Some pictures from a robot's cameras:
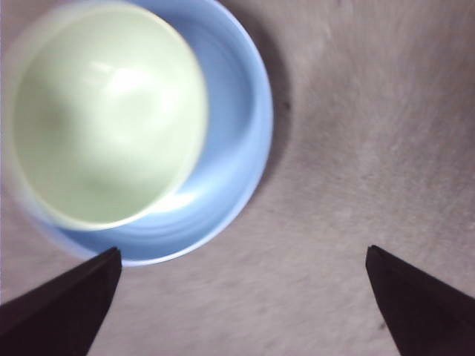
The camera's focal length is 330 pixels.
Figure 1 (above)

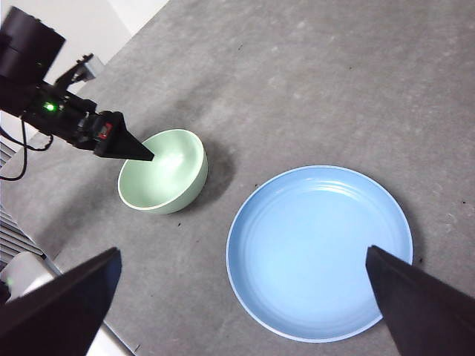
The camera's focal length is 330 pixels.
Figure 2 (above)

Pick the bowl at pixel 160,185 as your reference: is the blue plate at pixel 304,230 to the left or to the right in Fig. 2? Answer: right
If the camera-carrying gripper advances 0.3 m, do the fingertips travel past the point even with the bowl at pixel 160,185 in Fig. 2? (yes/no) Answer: no
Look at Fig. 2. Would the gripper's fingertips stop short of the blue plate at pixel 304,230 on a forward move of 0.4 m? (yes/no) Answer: no
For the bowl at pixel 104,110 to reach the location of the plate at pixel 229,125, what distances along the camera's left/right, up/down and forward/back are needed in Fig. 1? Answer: right: 0.097 m / down: 0.014 m / back: 0.015 m
